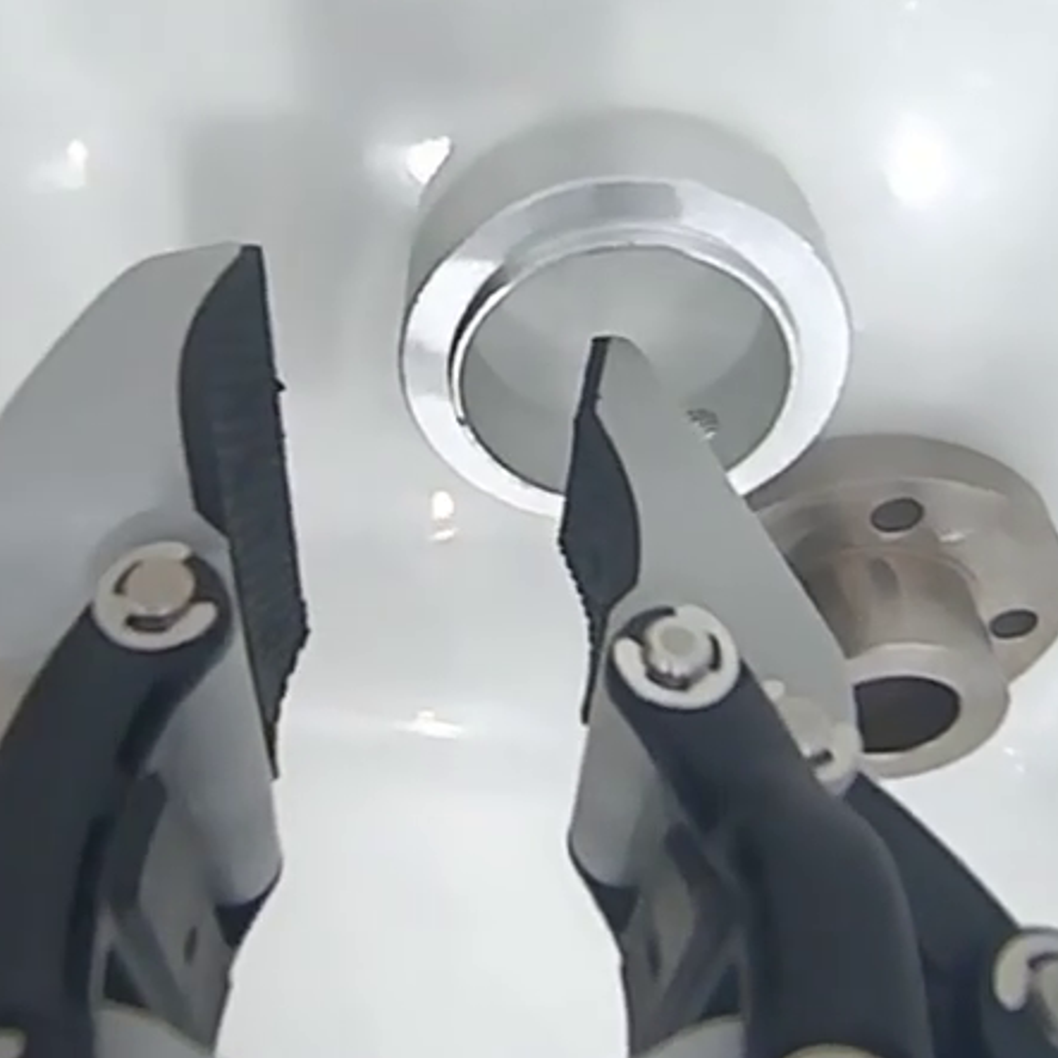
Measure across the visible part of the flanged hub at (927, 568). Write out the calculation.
True span ~ 4.1 cm
Endpoints: (869, 435), (997, 728)
Span in the image = sqrt((997 - 869)**2 + (728 - 435)**2) = 320 px
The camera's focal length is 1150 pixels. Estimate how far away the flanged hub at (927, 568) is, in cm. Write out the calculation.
Distance from the camera = focal length * true span / span in the image = 1150 * 4.1 / 320 = 14.7 cm
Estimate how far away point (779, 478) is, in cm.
14.6
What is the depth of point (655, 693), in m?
0.085
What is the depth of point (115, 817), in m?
0.076
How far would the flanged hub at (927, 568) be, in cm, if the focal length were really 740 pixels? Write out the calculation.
Distance from the camera = focal length * true span / span in the image = 740 * 4.1 / 320 = 9.5 cm
